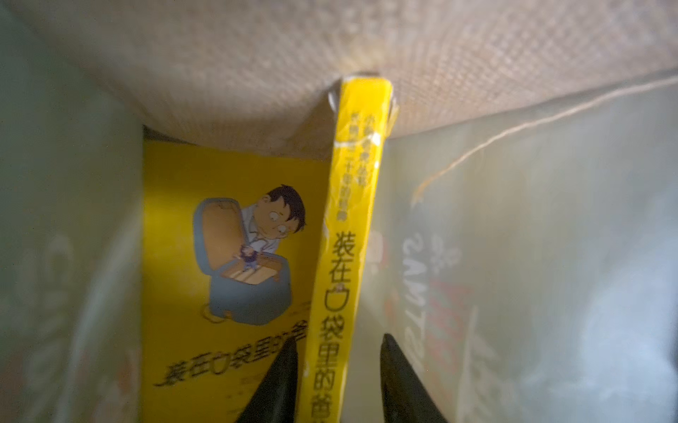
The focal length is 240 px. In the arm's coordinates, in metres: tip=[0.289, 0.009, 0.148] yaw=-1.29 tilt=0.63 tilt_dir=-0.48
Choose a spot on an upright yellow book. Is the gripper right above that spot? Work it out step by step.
Upright yellow book: pixel (353, 227)
Where the gripper would land: (279, 275)
Gap right in the picture ≈ -0.008 m, after correcting for the viewing angle (in raw pixels, the point is right of the landing spot)
Gap up in the picture ≈ 0.047 m
Picture right, in the arm's axes = (cos(yaw), sin(yaw)) = (cos(-1.29), sin(-1.29)) = (0.277, -0.961)
Picture up, in the arm's axes = (-sin(yaw), cos(yaw)) = (0.961, 0.277)
Move = gap right × picture right + gap up × picture up = -0.008 × (0.277, -0.961) + 0.047 × (0.961, 0.277) = (0.043, 0.021) m
Goal = tip + move = (0.289, 0.009) + (0.043, 0.021) = (0.332, 0.030) m
Length of the move = √(0.043² + 0.021²) = 0.048 m
Lined up (within 0.02 m)? 0.048 ≥ 0.02, so no
